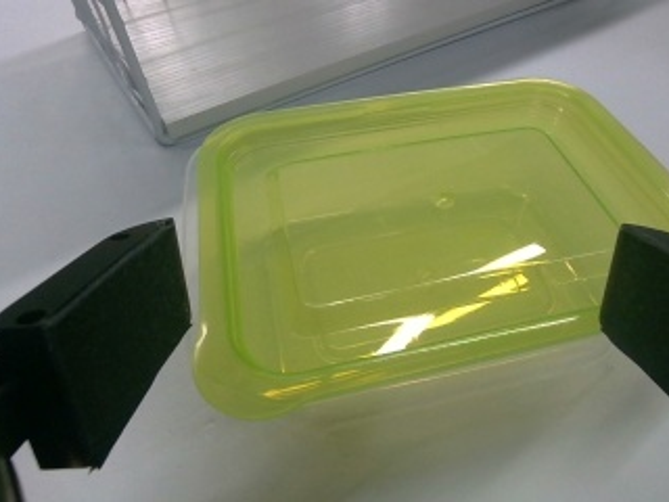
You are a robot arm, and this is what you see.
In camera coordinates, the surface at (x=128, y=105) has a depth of 10.3 in.
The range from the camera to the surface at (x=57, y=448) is 2.6 in.
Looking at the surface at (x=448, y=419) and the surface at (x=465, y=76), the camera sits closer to the surface at (x=448, y=419).
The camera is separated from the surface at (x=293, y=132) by 6.7 in.
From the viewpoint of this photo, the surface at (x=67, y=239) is 7.9 in away.
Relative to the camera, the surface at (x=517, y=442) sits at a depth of 5.6 in.
